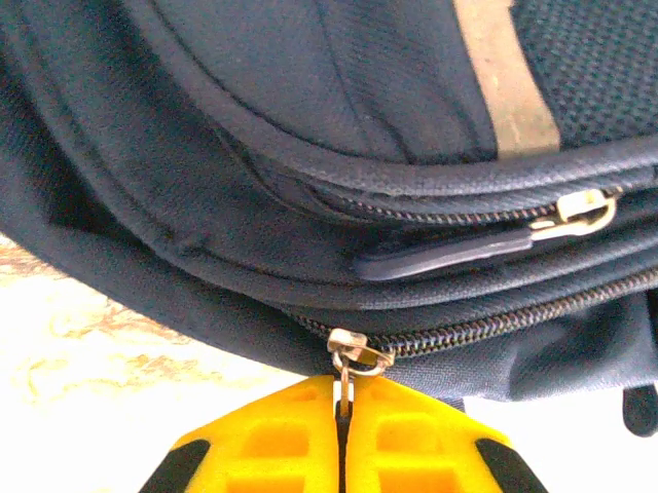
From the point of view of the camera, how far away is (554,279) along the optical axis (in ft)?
0.262

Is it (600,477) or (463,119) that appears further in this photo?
(600,477)

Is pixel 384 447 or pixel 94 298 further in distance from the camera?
pixel 94 298

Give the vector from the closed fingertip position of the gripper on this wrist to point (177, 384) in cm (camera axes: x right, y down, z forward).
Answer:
(-7.2, 2.7, 8.7)

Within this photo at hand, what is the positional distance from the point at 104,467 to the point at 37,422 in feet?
0.114

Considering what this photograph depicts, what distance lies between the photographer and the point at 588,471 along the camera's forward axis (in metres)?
0.216

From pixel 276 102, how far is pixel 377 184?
0.022m

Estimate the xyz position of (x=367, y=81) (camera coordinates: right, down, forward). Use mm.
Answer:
(6, -29, 70)

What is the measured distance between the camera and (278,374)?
7.32 inches

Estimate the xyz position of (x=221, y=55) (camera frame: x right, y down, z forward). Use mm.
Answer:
(-19, -32, 67)

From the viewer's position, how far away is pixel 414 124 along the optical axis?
0.069m

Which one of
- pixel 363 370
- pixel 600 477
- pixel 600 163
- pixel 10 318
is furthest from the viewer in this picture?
pixel 600 477

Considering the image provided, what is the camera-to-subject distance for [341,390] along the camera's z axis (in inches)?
3.15

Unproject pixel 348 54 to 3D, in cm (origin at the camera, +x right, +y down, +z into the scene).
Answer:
(0.2, -3.4, 7.1)

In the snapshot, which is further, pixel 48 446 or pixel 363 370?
pixel 48 446

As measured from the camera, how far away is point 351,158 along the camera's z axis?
6.6 cm

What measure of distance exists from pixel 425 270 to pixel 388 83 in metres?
0.035

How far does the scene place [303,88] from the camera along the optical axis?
0.068 metres

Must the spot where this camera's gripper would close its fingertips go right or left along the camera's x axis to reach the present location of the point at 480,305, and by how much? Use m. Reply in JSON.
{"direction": "right", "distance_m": 0.028}

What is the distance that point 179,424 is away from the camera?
0.596 feet

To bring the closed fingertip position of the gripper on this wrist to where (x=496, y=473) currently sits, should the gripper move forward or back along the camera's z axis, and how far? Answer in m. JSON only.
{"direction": "back", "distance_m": 0.039}

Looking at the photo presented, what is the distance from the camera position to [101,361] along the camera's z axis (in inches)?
6.85

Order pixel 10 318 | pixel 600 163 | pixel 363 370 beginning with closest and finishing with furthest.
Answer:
1. pixel 600 163
2. pixel 363 370
3. pixel 10 318

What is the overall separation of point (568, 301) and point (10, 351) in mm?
206

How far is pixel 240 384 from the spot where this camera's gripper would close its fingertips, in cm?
10.5

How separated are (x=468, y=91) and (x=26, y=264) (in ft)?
0.598

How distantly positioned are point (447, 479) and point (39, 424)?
0.190 meters
